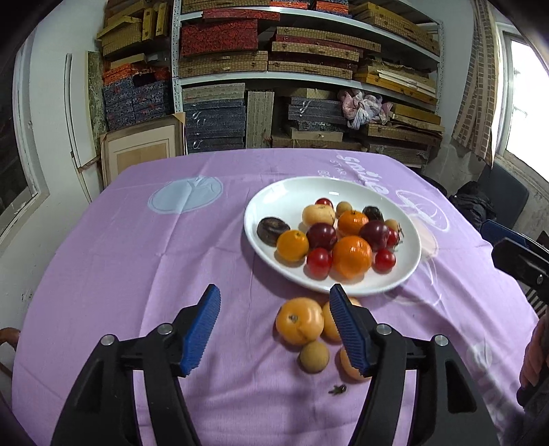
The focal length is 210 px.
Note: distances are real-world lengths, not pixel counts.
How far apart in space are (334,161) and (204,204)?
388 mm

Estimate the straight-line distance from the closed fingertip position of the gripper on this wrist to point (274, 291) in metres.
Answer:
0.106

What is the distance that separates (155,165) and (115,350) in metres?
0.639

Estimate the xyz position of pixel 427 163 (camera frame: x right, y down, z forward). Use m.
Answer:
(1.309, -0.606, 1.410)

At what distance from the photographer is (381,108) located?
109.8cm

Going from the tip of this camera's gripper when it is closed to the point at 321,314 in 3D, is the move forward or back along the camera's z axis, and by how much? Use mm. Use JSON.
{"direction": "forward", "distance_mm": 47}

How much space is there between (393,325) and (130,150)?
149.1 centimetres

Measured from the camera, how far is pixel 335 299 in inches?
4.27

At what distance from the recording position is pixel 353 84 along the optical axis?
3.397 feet

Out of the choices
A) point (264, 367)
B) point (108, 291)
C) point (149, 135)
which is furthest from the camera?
point (149, 135)

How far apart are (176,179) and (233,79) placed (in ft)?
3.269

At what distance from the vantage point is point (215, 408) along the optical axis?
130 millimetres

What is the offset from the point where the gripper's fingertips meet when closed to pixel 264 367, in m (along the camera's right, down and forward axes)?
(-0.010, 0.087, 0.034)

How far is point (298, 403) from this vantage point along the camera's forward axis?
0.137m

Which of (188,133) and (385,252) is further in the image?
(188,133)

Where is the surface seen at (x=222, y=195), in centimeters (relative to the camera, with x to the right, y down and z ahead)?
(-10.3, -7.4, 39.8)

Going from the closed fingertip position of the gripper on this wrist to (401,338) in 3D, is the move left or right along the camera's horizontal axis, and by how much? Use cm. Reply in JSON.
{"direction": "right", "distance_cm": 4.9}

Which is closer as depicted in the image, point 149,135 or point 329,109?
point 149,135

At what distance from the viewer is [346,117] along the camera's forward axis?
1151 millimetres

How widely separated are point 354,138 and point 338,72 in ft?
1.598

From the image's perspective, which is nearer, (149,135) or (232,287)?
(232,287)

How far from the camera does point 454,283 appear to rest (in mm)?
231

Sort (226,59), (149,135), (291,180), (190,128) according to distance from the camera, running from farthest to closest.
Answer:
1. (190,128)
2. (149,135)
3. (226,59)
4. (291,180)

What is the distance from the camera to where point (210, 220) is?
1.096ft

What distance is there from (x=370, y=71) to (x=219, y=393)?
5.129 ft

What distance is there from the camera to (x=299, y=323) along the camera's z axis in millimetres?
168

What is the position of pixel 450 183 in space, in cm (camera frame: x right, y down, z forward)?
(140.0, -39.9, 122.4)
